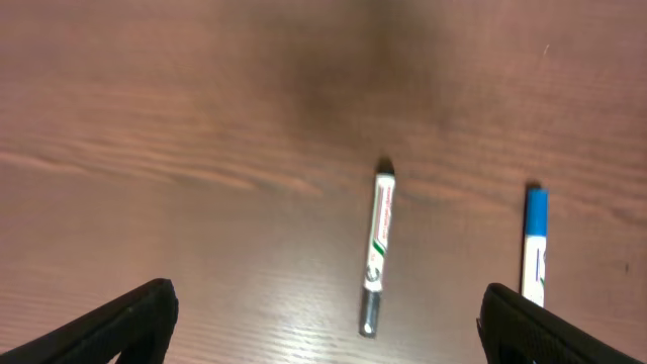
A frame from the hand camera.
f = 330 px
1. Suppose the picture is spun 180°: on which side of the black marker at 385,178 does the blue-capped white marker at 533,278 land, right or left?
Left.
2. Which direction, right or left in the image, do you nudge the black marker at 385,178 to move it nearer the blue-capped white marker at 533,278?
Right.
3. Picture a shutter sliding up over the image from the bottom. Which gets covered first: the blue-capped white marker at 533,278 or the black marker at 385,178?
The blue-capped white marker.
